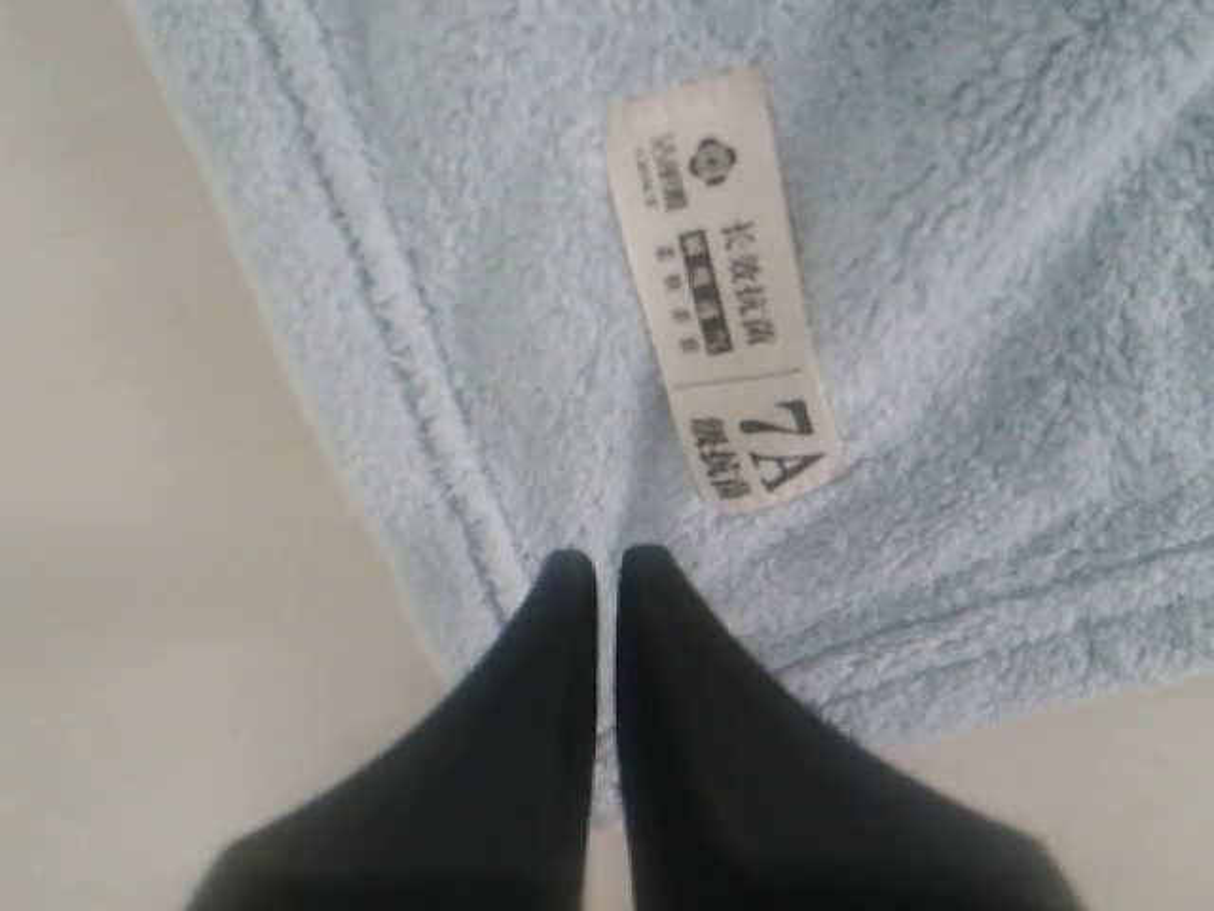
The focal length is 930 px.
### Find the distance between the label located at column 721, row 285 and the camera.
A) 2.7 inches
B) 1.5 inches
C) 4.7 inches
C

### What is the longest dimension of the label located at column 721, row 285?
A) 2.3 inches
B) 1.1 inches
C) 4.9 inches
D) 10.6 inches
A

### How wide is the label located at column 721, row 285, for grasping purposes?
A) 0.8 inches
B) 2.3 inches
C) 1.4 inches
A

